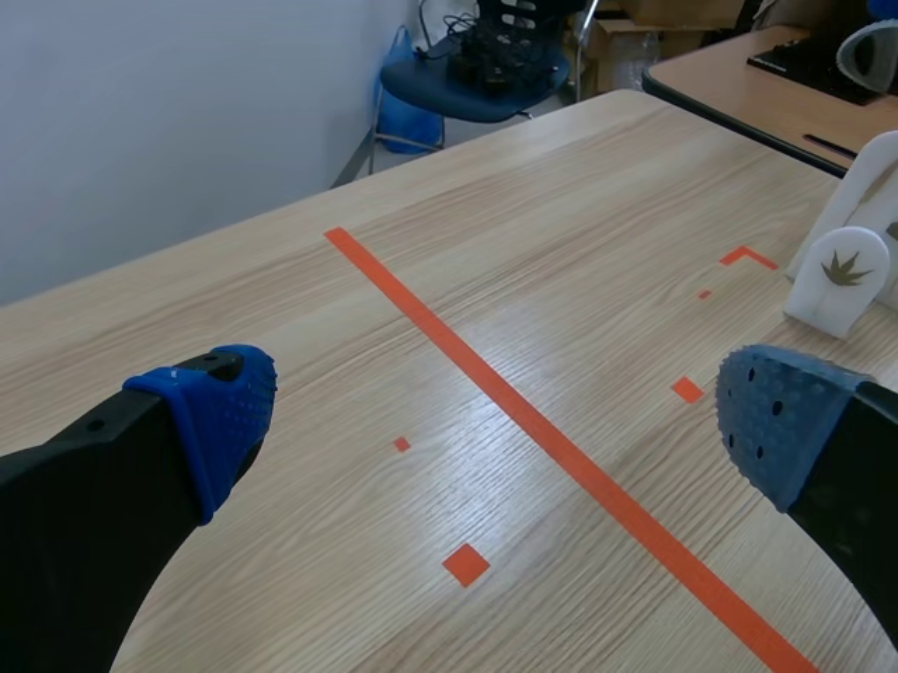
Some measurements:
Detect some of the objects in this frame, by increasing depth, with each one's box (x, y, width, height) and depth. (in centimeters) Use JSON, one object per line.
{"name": "blue chair", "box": [369, 0, 230, 175], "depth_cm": 142.5}
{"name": "blue plastic bag", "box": [377, 27, 65, 127], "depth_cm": 170.5}
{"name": "cardboard box", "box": [584, 20, 123, 75], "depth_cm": 182.5}

